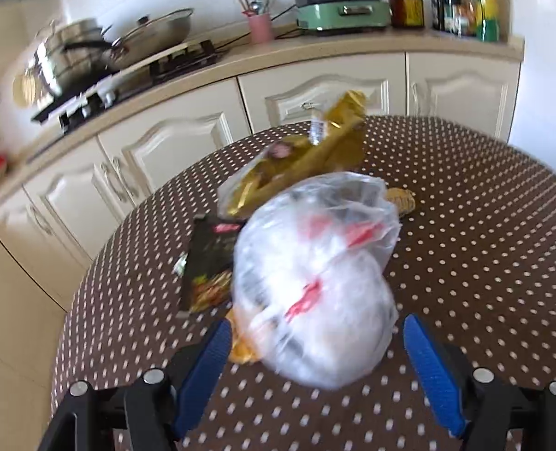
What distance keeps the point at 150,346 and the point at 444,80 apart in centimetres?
79.8

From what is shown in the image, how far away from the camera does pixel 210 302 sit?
0.578ft

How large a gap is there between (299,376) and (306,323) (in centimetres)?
2.6

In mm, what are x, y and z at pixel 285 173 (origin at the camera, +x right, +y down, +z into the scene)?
(4, -31, 166)

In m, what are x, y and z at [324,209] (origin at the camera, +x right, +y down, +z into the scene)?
(0.023, -0.008, 0.139)

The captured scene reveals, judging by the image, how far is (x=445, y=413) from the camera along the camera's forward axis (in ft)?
0.191

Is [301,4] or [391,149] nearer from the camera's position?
[391,149]

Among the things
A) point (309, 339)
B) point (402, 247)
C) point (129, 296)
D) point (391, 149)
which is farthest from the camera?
point (391, 149)

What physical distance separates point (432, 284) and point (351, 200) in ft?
0.265

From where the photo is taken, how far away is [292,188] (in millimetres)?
160

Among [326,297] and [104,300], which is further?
[104,300]

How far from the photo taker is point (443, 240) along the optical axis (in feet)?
0.593

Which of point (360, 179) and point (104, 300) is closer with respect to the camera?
point (360, 179)

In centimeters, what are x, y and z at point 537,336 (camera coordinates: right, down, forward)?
(15.3, 6.5, 10.6)

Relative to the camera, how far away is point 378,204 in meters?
0.136

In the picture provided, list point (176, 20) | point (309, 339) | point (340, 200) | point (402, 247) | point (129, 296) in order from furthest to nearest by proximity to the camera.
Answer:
point (176, 20) > point (129, 296) > point (402, 247) > point (340, 200) > point (309, 339)

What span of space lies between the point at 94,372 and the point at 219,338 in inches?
6.15

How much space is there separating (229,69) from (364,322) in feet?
1.992

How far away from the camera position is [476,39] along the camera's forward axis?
52.5 centimetres

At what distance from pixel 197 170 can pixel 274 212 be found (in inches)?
8.96

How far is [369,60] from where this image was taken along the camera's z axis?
55.2cm

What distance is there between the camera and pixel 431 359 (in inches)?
2.99

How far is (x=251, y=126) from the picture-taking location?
2.158ft
